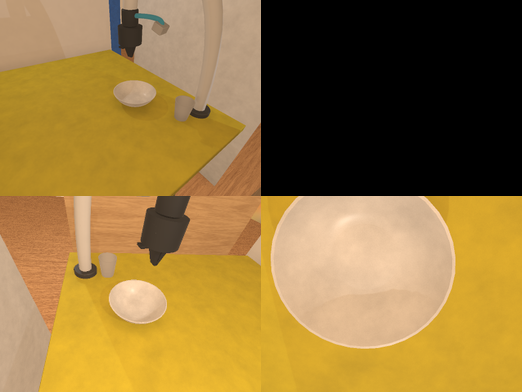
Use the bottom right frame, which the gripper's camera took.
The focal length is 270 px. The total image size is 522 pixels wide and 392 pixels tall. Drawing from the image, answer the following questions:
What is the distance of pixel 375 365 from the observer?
383 mm

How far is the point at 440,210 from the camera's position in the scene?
0.977 ft

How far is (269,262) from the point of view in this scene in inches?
12.42

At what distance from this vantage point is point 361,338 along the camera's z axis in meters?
0.313

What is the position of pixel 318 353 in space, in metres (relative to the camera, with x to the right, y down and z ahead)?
(-0.102, 0.082, 0.372)

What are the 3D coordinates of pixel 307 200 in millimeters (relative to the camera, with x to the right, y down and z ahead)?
(-78, -87, 247)

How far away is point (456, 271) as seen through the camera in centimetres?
32.8

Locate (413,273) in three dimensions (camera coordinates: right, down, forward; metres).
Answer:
(0.025, -0.024, 0.315)

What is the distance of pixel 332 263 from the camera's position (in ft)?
1.032

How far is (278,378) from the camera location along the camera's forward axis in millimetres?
389

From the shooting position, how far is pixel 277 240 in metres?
0.256

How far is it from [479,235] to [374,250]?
11.8 centimetres

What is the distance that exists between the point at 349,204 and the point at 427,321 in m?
0.148

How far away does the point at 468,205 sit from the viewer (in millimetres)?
297
